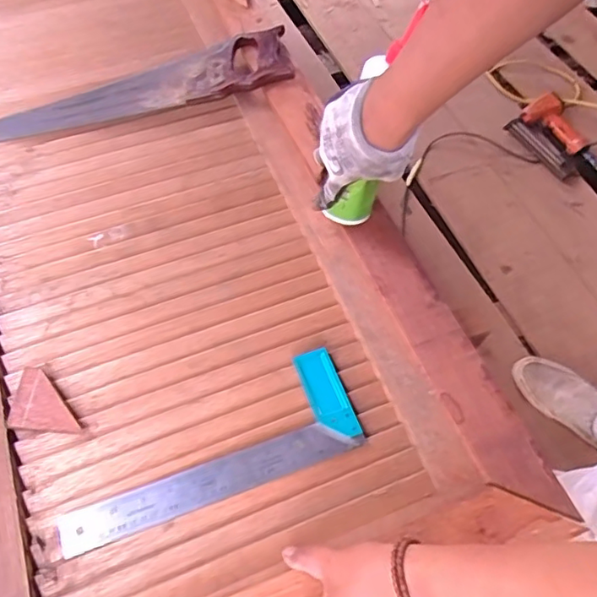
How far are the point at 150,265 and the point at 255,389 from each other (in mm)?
201

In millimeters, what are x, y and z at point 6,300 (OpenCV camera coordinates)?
(-335, 2, 604)

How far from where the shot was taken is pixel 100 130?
2.389ft

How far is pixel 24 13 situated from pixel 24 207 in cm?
36.2

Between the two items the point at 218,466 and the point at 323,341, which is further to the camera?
the point at 323,341

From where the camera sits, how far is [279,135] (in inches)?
29.74

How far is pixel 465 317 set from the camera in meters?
1.188

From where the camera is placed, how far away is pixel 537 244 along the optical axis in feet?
4.416

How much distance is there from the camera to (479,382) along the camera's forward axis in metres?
0.585

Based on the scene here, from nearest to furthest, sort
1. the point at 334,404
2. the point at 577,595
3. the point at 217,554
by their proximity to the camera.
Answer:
the point at 577,595, the point at 217,554, the point at 334,404

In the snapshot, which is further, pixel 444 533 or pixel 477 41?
pixel 444 533

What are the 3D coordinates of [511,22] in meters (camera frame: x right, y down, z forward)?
(0.156, -0.203, 0.402)

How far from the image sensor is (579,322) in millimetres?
1213

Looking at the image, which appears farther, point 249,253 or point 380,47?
point 380,47

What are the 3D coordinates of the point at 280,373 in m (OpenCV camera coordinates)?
(-0.020, 0.083, 0.597)

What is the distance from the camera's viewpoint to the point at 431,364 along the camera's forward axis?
0.590 meters

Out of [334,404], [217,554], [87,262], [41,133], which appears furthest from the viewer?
[41,133]

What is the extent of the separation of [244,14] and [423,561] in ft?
2.587

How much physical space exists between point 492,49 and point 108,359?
47.0 cm

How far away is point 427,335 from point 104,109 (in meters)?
0.529

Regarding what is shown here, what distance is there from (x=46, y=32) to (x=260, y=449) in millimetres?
686

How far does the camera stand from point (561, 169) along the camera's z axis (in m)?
1.431

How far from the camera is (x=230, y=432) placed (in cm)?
55.8
